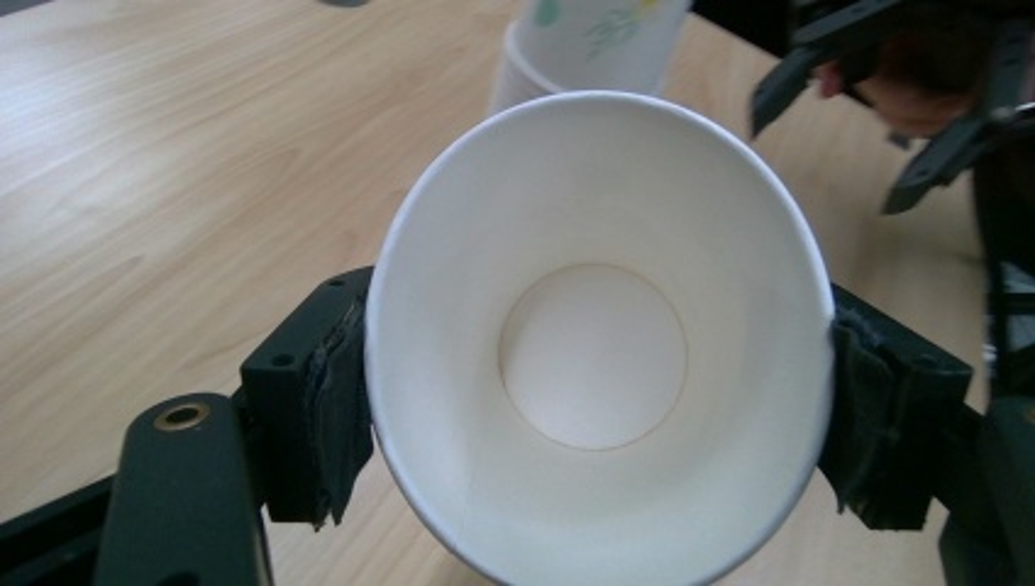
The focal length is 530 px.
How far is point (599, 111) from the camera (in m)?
0.090
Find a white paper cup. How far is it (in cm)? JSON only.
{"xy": [601, 306], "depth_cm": 13.0}
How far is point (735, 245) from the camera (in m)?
0.095
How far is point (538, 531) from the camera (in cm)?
8.7
